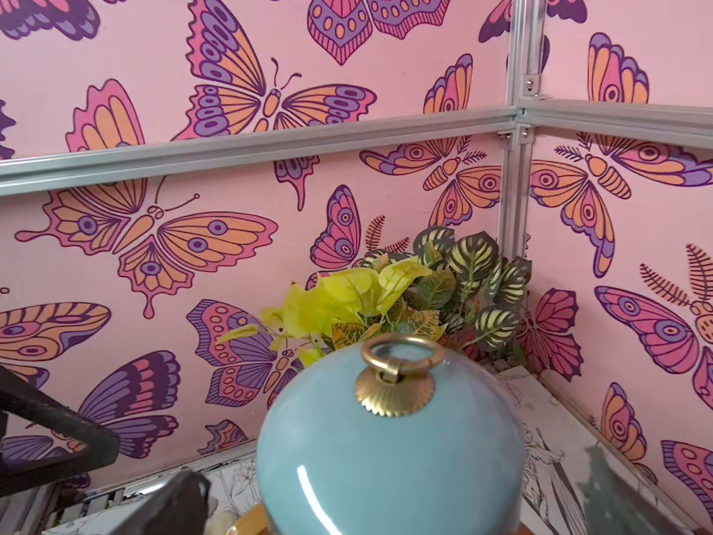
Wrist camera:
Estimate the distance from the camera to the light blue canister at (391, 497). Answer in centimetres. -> 8.8 centimeters.
